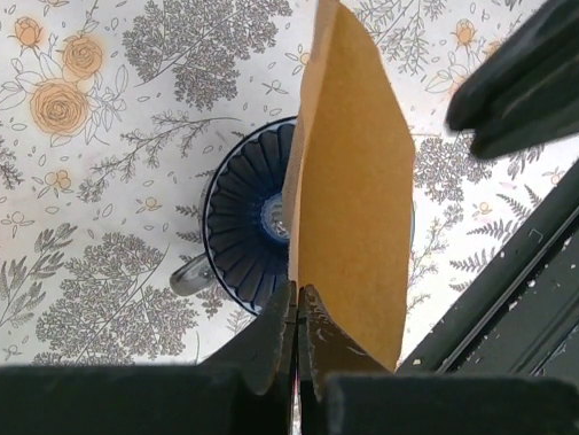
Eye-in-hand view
<question>camera to the spot at pixel [447, 228] distance pls
Use cm. No need to be exact.</question>
<answer>It's about 38 centimetres away.</answer>
<question>Distance of the spot at pixel [225, 204] from the lens? Use cm. No need to be exact.</question>
<answer>The depth is 21 centimetres.</answer>
<question>How far away from the viewer does the spot at pixel [225, 46] sit? Use cm. No need to be exact.</question>
<answer>35 centimetres, roughly.</answer>
<question>What's the depth to the spot at pixel [472, 227]? Use cm. No need to be exact.</question>
<answer>It's 38 centimetres away.</answer>
<question>Which would the camera see as farther away: the spot at pixel [165, 316] or the spot at pixel [331, 208]?</question>
<answer>The spot at pixel [165, 316], I'd say.</answer>
<question>From this vantage point, how far off is the spot at pixel [210, 313]? Use cm. No need to be exact.</question>
<answer>35 centimetres, roughly.</answer>
